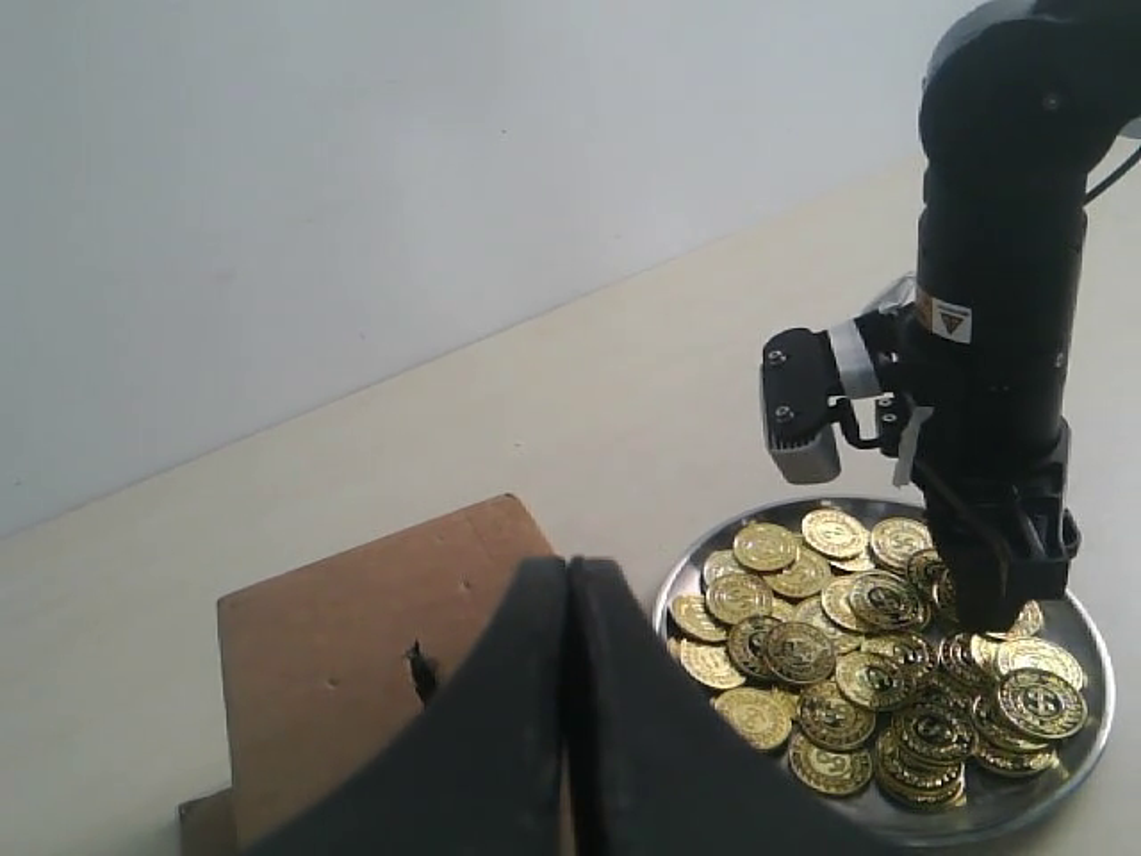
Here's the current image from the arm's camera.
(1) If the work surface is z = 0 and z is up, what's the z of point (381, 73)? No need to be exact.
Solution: Approx. 23 cm.
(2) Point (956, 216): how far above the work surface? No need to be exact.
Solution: Approx. 22 cm.
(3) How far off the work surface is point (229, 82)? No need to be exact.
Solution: Approx. 25 cm.
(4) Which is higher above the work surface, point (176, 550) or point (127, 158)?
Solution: Point (127, 158).
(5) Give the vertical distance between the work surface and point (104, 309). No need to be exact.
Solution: Approx. 13 cm.
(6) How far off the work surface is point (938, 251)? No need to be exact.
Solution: Approx. 20 cm.
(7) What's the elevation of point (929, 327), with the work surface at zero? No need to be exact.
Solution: Approx. 17 cm.
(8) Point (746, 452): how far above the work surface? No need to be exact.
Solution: Approx. 0 cm.
